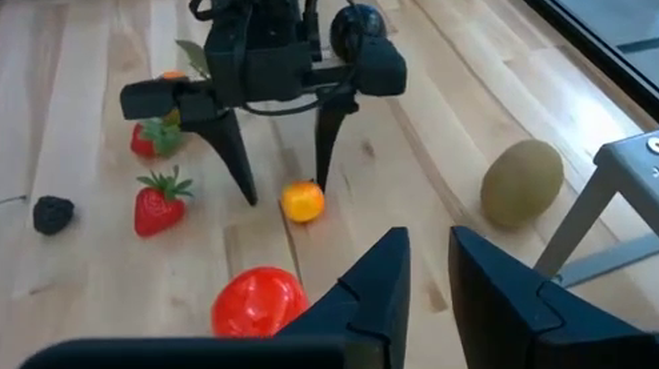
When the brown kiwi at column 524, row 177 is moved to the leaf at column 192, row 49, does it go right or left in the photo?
left
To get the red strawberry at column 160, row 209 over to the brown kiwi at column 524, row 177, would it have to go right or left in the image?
right
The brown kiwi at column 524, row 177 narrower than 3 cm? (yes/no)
no
